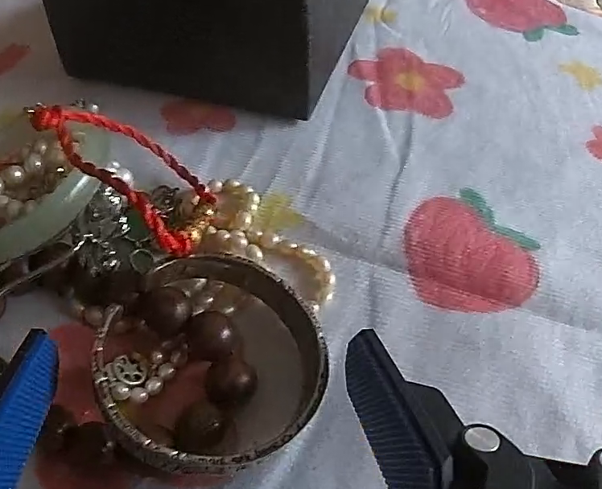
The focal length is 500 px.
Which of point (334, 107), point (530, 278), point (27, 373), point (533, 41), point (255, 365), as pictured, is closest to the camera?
point (27, 373)

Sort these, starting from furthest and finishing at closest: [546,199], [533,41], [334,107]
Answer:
1. [533,41]
2. [334,107]
3. [546,199]

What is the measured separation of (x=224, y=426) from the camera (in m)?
0.115

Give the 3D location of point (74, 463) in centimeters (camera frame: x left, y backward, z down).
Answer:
(5.7, -11.2, 5.9)

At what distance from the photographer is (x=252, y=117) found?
19.9 cm

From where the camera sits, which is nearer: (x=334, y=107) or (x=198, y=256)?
(x=198, y=256)

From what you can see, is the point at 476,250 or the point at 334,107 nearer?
the point at 476,250

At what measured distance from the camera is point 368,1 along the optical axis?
0.260 metres

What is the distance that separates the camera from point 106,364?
0.123 meters

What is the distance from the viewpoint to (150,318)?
13.0 centimetres

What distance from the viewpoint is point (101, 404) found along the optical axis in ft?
0.340

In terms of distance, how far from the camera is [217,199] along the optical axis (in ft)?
0.540

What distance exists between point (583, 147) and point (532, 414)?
5.12 inches

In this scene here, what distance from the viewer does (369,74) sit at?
0.222m

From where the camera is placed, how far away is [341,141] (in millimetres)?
192

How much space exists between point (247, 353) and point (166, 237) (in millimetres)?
38

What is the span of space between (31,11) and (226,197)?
0.781 feet

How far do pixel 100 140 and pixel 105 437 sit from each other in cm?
10.2

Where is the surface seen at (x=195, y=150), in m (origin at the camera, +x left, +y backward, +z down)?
(0.040, -0.187, -0.036)

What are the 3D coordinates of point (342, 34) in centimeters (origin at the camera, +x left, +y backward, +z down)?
(-2.2, -21.5, -9.6)

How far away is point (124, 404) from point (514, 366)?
11.2cm

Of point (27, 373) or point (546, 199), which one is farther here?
point (546, 199)

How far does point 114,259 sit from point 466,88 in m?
0.175
